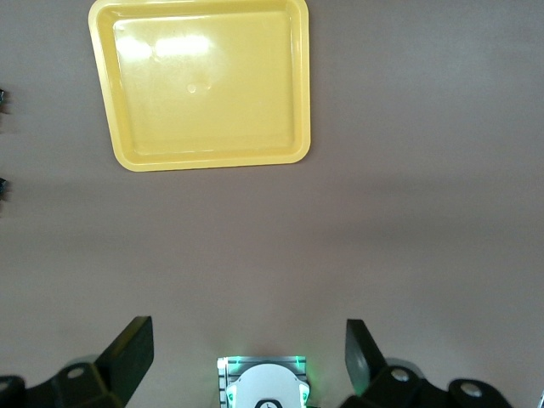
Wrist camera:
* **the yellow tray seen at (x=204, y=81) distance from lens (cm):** 54.9
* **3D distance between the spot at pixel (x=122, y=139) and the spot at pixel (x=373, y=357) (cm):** 55.1
